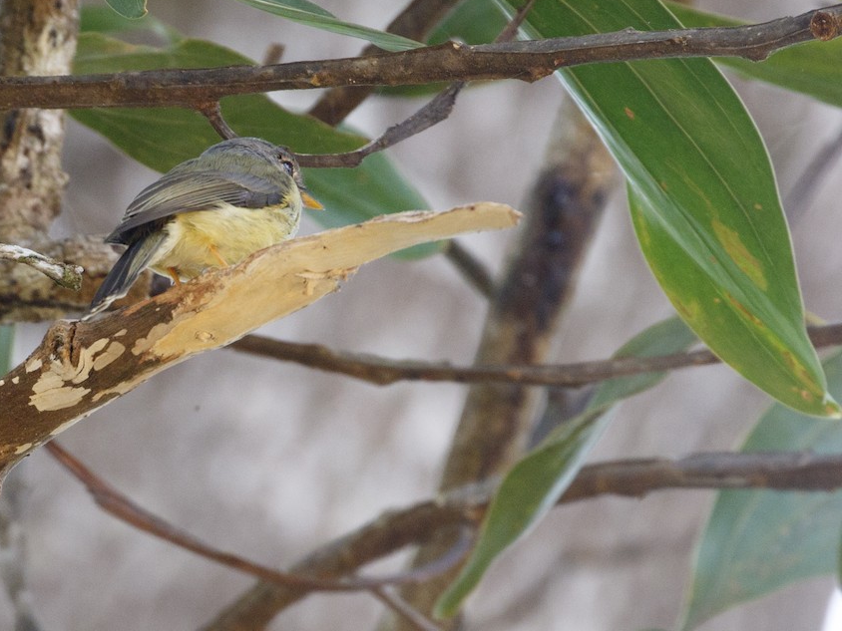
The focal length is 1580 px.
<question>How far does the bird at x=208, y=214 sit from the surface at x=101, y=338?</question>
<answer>4.0 inches</answer>
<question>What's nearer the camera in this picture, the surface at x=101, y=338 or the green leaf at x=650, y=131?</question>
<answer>the surface at x=101, y=338</answer>
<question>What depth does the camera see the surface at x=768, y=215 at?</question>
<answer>20.1 inches</answer>
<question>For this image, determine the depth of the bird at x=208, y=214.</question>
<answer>20.2 inches</answer>
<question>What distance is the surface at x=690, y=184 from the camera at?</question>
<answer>20.2 inches</answer>
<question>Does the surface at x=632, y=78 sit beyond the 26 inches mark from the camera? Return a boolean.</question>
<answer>false</answer>
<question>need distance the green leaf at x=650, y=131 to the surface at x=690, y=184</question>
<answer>0.9 inches</answer>
